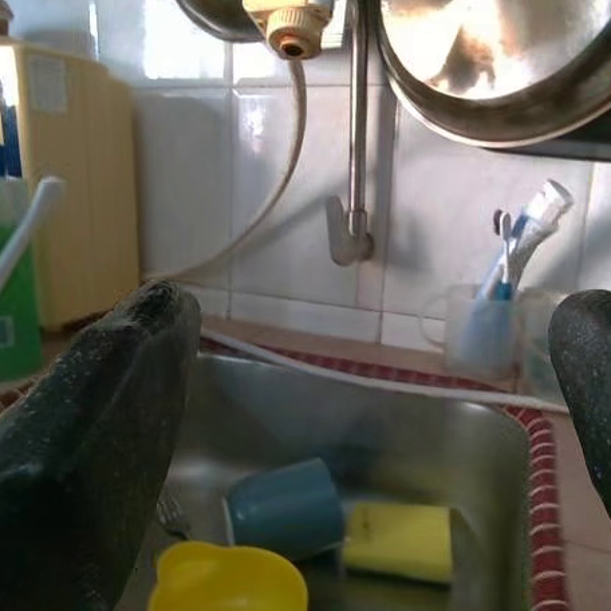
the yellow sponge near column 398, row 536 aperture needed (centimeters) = 6
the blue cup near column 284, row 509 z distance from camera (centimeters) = 45
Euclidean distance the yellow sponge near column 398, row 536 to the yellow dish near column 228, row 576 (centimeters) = 15
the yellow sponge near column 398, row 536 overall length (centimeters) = 9
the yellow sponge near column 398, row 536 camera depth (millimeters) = 472
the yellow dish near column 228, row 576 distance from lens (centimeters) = 40
